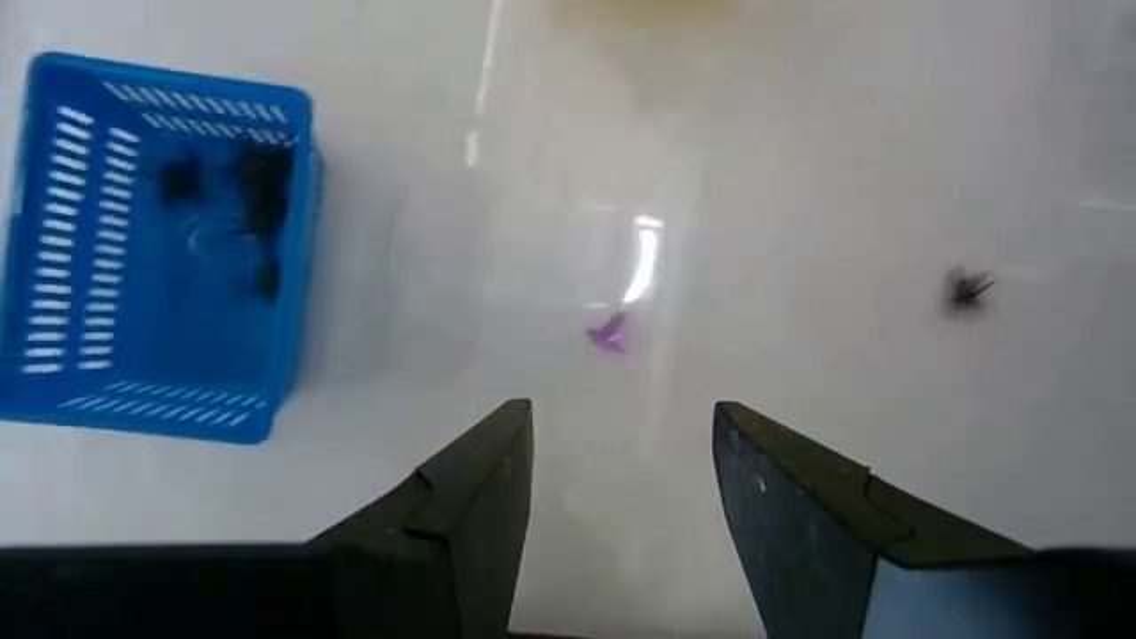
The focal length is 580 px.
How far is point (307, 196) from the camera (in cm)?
25.4
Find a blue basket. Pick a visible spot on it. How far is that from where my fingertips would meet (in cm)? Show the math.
Where the fingertips would meet: at (626, 426), depth ≈ 11.0 cm
Blue basket: at (151, 318), depth ≈ 28.8 cm
Forward = object depth - fingertip depth = 28.8 - 11.0 = 17.8 cm
Right of the fingertips ≈ -22.3 cm
Down from the fingertips ≈ -2.3 cm
Total distance = √(forward² + right² + down²) = √(17.8² + (-22.3)² + (-2.3)²) = 28.6 cm
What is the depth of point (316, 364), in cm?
29.9
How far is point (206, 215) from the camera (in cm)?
28.9
